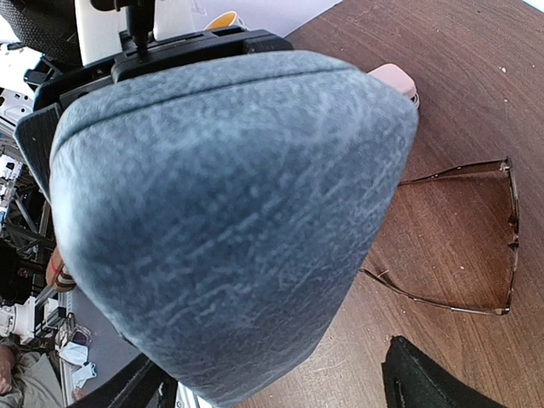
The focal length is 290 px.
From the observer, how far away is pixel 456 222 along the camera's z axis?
0.821ft

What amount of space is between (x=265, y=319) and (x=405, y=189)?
0.274 metres

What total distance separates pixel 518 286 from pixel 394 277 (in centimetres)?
12.8

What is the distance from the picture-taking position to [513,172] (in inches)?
9.08

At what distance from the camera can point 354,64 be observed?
0.402 meters

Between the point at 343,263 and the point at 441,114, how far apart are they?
0.318 metres

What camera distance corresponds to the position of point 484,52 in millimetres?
289

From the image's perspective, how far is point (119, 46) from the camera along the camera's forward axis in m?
0.096

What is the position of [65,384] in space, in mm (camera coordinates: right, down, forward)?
(-539, 467, 496)

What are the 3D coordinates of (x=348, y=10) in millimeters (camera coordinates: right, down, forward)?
(140, -373, 465)

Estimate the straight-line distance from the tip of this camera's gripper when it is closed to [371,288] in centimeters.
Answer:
20.7

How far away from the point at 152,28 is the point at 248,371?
0.130 m

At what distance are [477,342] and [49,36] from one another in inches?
15.44

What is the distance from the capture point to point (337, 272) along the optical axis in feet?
0.232

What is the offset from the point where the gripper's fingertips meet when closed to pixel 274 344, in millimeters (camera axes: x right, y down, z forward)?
(-2, -10, -9)

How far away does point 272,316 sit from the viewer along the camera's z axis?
6.5 centimetres

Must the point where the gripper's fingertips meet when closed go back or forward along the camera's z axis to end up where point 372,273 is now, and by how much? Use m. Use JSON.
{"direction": "forward", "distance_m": 0.186}

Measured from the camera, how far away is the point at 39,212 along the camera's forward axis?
3.025 m

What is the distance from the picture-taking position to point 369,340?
0.253m

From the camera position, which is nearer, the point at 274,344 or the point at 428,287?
the point at 274,344

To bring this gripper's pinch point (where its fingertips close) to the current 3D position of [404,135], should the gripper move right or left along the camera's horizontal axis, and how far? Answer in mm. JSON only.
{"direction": "right", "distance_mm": 21}

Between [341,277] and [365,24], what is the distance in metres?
0.504

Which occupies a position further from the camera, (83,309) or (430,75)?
(83,309)

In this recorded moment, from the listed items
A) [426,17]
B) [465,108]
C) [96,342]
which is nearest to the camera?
[465,108]

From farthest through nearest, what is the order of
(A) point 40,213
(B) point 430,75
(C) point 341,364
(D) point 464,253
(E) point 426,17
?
(A) point 40,213 > (E) point 426,17 > (B) point 430,75 > (C) point 341,364 > (D) point 464,253

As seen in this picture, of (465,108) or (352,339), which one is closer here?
(352,339)

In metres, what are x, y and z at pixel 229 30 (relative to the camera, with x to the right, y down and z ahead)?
(-0.021, -0.078, 0.114)
